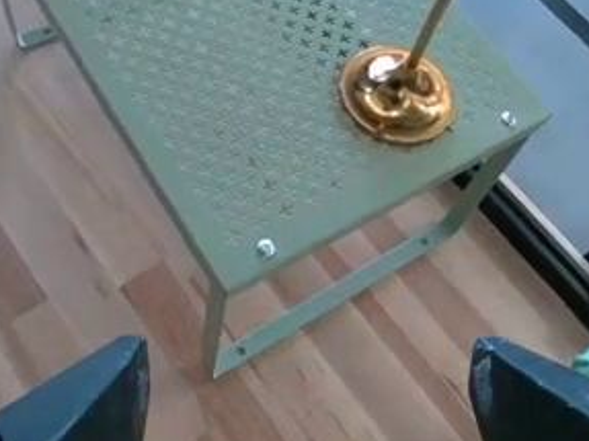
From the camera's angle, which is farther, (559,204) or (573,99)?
(573,99)

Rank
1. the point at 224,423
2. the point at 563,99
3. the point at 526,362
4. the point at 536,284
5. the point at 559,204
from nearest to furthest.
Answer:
the point at 526,362, the point at 224,423, the point at 536,284, the point at 559,204, the point at 563,99

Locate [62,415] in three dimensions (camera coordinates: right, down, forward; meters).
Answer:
(-0.026, 0.022, 0.073)

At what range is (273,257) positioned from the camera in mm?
333

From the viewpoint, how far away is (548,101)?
69.43 inches

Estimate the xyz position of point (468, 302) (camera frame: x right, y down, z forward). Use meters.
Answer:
(0.132, 0.063, 0.512)

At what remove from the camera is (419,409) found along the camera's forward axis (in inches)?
18.38

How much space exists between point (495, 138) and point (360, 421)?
0.684 feet

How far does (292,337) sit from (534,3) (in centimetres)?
174.3

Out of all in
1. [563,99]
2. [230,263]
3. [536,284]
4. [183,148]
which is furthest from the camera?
[563,99]

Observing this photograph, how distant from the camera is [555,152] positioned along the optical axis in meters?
1.69

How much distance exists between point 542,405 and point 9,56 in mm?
549

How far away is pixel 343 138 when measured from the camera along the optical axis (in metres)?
0.37

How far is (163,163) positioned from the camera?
34.5 centimetres

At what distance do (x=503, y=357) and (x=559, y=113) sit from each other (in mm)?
1797

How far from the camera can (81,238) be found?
1.567 ft

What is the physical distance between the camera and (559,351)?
1.661ft

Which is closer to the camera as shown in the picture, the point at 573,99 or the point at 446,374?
the point at 446,374

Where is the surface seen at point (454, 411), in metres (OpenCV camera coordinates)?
(0.113, 0.135, 0.471)

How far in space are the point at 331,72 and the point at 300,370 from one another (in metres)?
0.20

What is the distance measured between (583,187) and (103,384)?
1735 mm

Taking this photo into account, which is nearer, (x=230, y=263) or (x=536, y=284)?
(x=230, y=263)

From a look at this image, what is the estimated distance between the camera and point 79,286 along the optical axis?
461 mm
